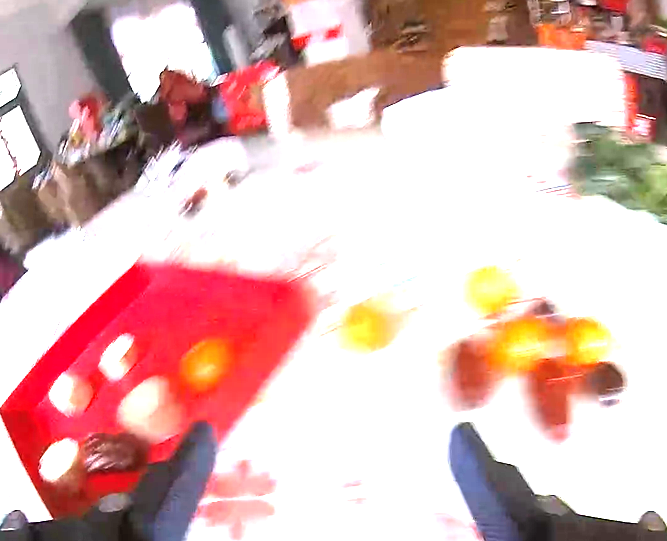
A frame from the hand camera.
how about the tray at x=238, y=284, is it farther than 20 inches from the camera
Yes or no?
No.
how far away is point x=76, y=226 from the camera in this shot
143 inches.
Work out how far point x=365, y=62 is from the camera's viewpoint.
33 inches.
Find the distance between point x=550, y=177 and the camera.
15 inches.
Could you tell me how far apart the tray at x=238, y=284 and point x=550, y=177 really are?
14 inches.
